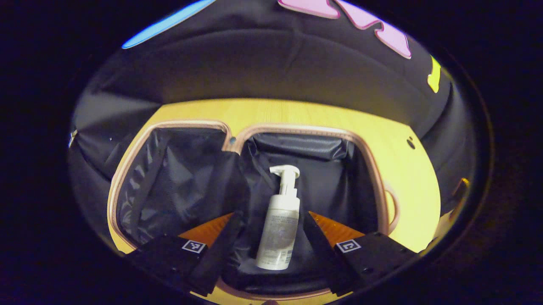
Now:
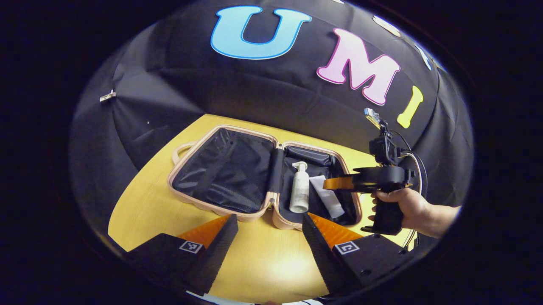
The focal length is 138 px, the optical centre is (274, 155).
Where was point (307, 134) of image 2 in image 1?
[302, 101]
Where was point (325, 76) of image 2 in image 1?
[296, 5]
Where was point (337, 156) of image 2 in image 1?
[357, 141]
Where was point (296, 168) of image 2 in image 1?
[278, 177]
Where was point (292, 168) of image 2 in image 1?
[271, 177]
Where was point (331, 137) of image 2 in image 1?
[342, 100]
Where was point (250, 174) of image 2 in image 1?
[187, 210]
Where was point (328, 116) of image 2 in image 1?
[329, 67]
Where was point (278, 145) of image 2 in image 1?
[231, 141]
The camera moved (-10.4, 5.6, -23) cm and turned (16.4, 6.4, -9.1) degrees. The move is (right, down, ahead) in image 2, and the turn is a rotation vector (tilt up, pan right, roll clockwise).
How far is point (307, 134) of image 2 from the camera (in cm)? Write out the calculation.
Match in image 1: (302, 101)
Lens distortion: too large to triangulate
Depth ~ 63.8 cm
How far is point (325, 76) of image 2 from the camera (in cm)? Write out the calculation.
Match in image 1: (296, 5)
Lens distortion: too large to triangulate
Depth ~ 38.5 cm
